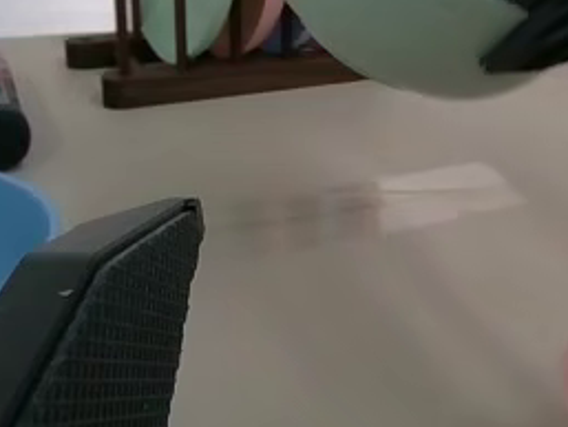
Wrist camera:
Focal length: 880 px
Which has the larger depth value, pixel <489, 18> or pixel <80, 363>? Answer: pixel <489, 18>
Distance from camera to pixel <423, 215> minus distance to pixel <166, 226>: what is it? No need to be exact. Answer: 33 centimeters
What's the depth of pixel <171, 330> in this frame? No need to be exact. Answer: 10 centimeters
How distant is pixel <166, 226> from pixel <489, 18>? No need to be exact. Answer: 21 centimeters
